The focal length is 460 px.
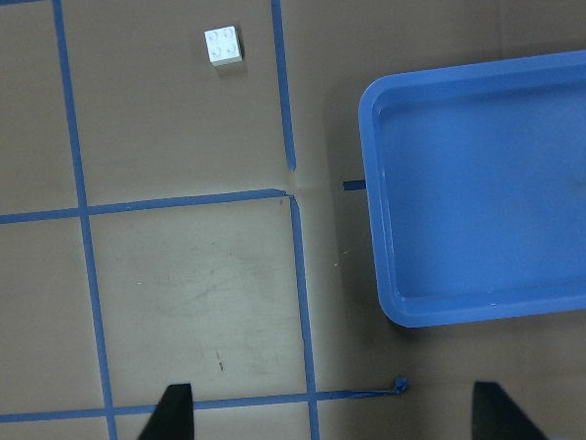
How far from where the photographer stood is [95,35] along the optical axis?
51.5 cm

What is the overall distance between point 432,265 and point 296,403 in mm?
225

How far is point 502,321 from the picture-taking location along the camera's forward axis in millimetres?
514

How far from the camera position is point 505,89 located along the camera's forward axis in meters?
0.489

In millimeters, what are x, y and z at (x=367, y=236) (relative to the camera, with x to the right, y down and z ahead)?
(84, 18, 515)

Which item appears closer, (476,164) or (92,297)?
(476,164)

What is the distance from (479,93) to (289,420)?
431 mm

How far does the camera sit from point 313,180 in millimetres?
514

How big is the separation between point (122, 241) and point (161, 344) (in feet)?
0.425

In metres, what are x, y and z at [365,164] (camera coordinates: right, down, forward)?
(0.076, -0.058, 0.476)

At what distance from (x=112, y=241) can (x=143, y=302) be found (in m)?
0.079

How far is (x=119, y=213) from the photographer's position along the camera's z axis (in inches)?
20.87

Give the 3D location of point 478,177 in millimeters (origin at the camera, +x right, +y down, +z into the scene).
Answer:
(205, -47, 500)

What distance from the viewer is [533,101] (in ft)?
1.608

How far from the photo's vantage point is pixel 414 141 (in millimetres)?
501

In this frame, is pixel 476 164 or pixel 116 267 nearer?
pixel 476 164

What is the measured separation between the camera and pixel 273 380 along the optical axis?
0.535 metres

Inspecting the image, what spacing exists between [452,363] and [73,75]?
0.542 meters

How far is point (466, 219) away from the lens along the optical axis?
1.657 ft

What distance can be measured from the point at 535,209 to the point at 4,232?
1.994 ft

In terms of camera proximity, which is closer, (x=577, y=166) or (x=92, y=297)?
(x=577, y=166)
